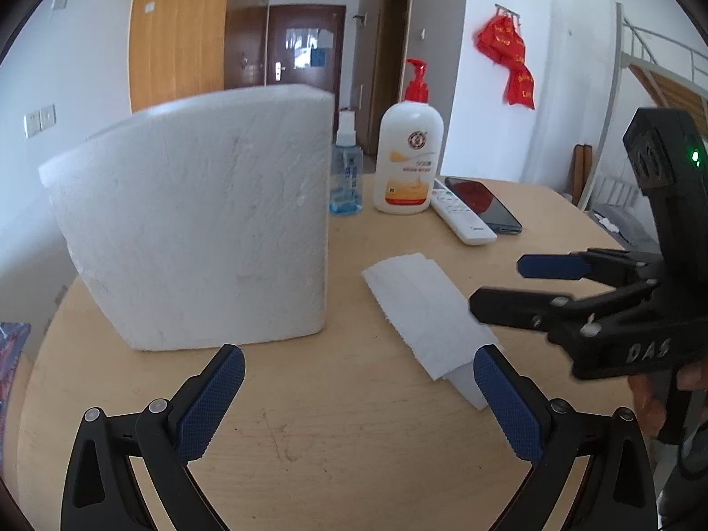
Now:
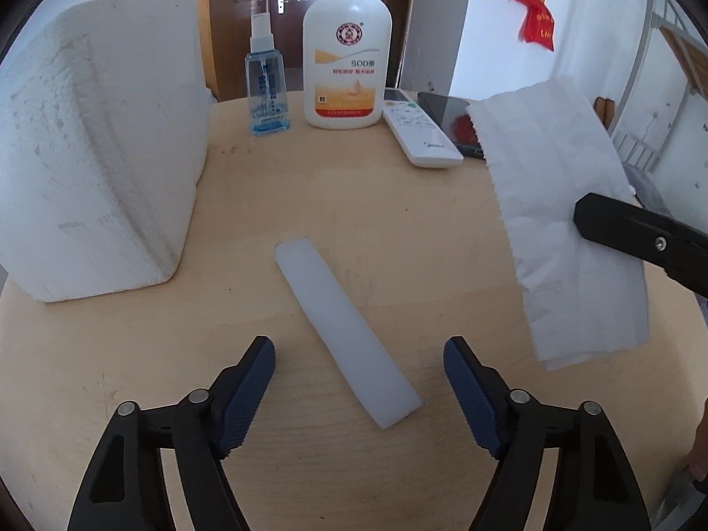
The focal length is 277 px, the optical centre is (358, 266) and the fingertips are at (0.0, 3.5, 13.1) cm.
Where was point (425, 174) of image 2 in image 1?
[473, 250]
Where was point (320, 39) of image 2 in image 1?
[396, 143]
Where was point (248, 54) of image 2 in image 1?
[331, 145]
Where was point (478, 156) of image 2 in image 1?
[502, 232]
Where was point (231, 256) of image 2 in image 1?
[366, 313]
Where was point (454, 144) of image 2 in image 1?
[487, 225]
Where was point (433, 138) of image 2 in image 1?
[475, 223]
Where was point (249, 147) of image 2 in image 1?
[335, 226]
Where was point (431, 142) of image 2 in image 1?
[475, 226]
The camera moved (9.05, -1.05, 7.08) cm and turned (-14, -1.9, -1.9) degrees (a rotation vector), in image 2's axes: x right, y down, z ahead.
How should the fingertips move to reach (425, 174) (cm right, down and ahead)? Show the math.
In image 1: (473, 250)
Lens distortion: too large to triangulate
Depth ~ 21.6 cm
Right of the camera ~ 5.6 cm
Down from the camera ~ -7.6 cm
From the fingertips = (right, down, depth) - fingertips = (5.6, -7.6, 21.6) - (0.0, 3.5, 13.1) = (5.6, -11.1, 8.5) cm
Would the fingertips close on that exact spot? no
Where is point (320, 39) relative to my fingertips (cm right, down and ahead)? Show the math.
In image 1: (396, 143)
Lens distortion: too large to triangulate
Depth ~ 17.7 cm
Right of the camera ~ -3.2 cm
Down from the camera ~ -19.6 cm
From the fingertips = (right, down, depth) - fingertips = (-3.2, -19.6, 17.7) - (0.0, 3.5, 13.1) = (-3.2, -23.1, 4.6) cm
Would the fingertips close on that exact spot? no
